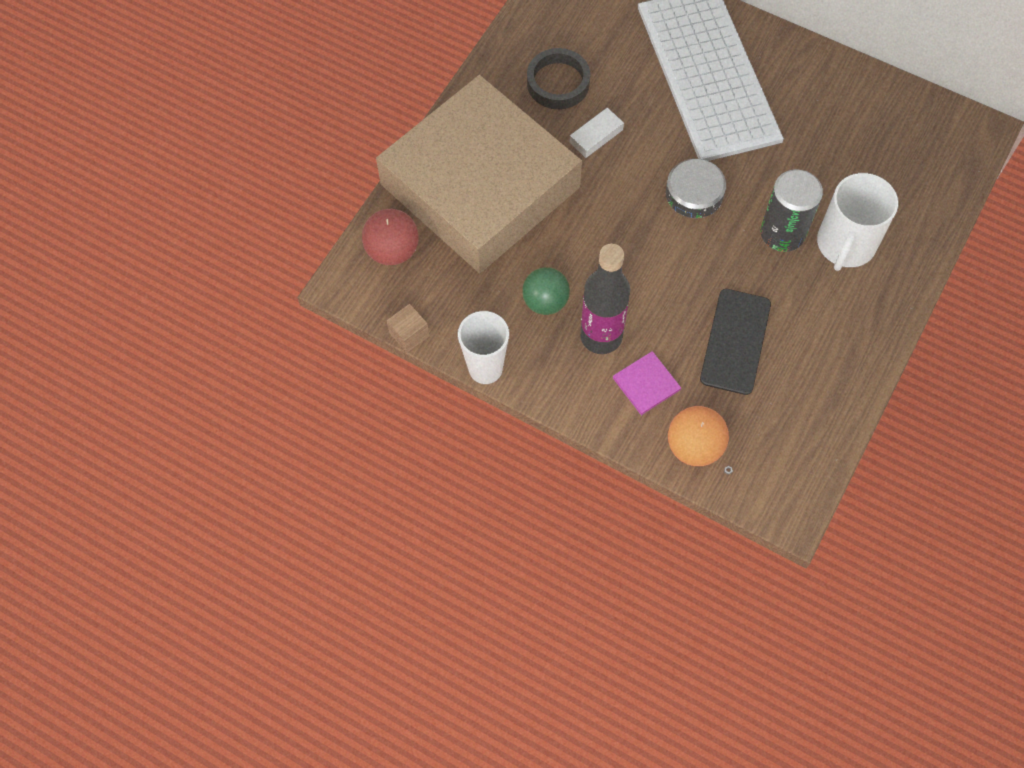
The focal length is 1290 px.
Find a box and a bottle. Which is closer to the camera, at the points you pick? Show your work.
Box: at (479, 172), depth ≈ 183.2 cm
Bottle: at (605, 303), depth ≈ 166.2 cm
Comparison: 166.2 < 183.2
Closer to the camera: bottle
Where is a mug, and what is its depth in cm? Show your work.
Location: (861, 208)
Edge pixels: (834, 262), (877, 176)
Apparent span = √((877 - 834)² + (262 - 176)²) = 96 px
Real span ≈ 13.3 cm
Depth = focal length · real span / apparent span = 1290 · 13.3 / 96 = 178.7 cm
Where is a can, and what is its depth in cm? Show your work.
Location: (695, 188)
Edge pixels: (666, 188), (725, 188)
Apparent span = 725 - 666 = 59 px
Real span ≈ 8.5 cm
Depth = focal length · real span / apparent span = 1290 · 8.5 / 59 = 185.8 cm
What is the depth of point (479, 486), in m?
2.61
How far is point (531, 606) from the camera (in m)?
2.51
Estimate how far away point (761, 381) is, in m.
1.78
